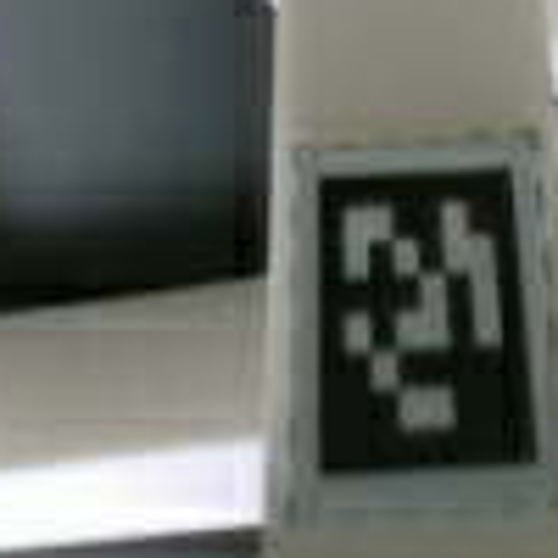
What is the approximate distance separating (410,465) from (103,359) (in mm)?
168

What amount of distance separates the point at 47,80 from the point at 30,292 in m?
0.046

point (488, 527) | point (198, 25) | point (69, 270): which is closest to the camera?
point (488, 527)

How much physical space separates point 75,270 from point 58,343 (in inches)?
0.47

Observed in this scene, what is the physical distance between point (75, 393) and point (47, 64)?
0.050m

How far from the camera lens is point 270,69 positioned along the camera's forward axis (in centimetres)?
20.2

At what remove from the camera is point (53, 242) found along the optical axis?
0.239 m

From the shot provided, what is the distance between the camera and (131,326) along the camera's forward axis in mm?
239

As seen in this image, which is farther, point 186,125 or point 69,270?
point 69,270

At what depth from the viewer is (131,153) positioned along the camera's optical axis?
22.1 cm

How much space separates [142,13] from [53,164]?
4.0cm

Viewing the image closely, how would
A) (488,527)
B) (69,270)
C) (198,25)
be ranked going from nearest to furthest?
(488,527) < (198,25) < (69,270)

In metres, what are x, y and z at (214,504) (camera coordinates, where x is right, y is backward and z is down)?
(-0.016, -0.225, 0.032)

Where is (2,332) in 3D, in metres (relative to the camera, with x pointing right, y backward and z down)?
(-0.075, -0.251, 0.008)

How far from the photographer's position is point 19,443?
0.764 feet

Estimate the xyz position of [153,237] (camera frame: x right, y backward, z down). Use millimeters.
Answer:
(-32, -232, -6)

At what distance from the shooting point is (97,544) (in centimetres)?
30.1

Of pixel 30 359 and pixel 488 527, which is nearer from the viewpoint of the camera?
pixel 488 527

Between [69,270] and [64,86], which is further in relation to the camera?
[69,270]

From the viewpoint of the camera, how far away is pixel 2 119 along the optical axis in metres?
0.222

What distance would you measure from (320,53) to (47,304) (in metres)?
0.169

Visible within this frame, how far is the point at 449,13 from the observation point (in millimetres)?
96

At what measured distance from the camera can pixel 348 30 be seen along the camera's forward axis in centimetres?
9.7
